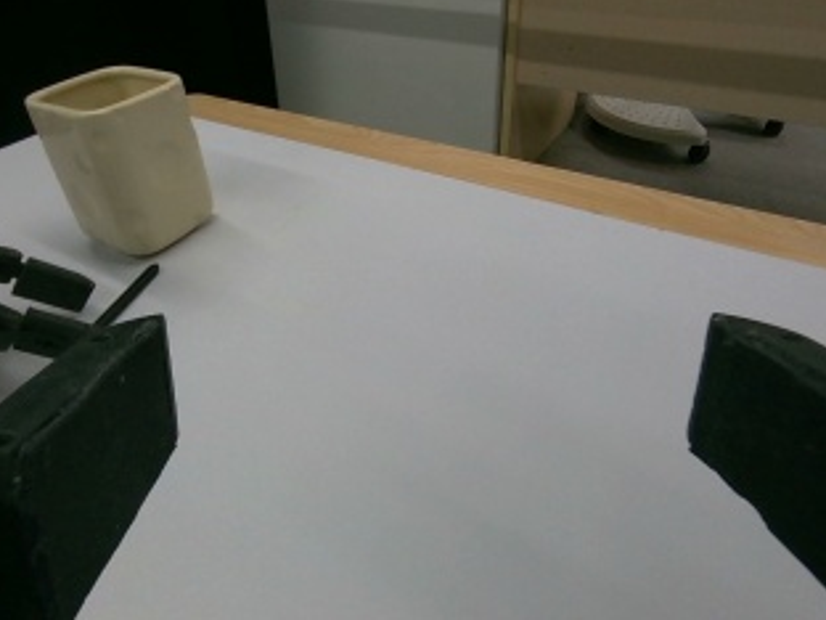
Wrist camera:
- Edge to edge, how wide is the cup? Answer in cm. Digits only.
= 9.1
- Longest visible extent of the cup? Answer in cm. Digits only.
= 13.6
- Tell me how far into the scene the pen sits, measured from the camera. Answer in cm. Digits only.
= 37.1
